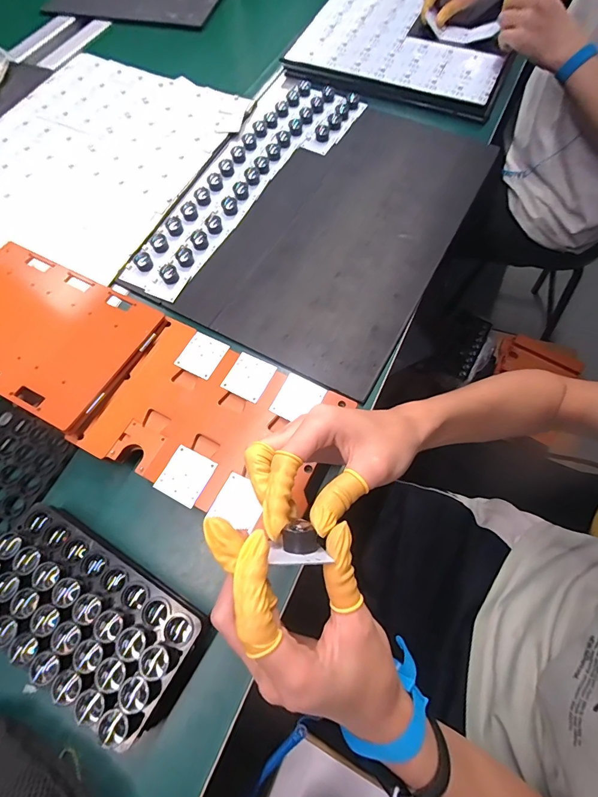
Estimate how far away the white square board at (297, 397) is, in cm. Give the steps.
Opposite edges: (309, 380), (285, 420)
True size ≈ 4.8 cm
Apparent size = √((309 - 285)² + (420 - 380)²) = 47 px
Focal length ≈ 390 px
Distance = focal length × true size / apparent size = 390 × 4.8 / 47 = 39.8 cm
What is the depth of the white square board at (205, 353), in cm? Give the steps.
Opposite edges: (214, 338), (190, 373)
True size ≈ 4.7 cm
Apparent size = √((214 - 190)² + (373 - 338)²) = 42 px
Distance = focal length × true size / apparent size = 390 × 4.7 / 42 = 43.6 cm
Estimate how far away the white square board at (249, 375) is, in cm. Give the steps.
Opposite edges: (259, 359), (237, 396)
True size ≈ 4.6 cm
Apparent size = √((259 - 237)² + (396 - 359)²) = 43 px
Distance = focal length × true size / apparent size = 390 × 4.6 / 43 = 41.7 cm
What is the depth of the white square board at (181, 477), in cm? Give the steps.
Opposite edges: (198, 453), (171, 498)
True size ≈ 5.1 cm
Apparent size = √((198 - 171)² + (498 - 453)²) = 52 px
Distance = focal length × true size / apparent size = 390 × 5.1 / 52 = 38.2 cm
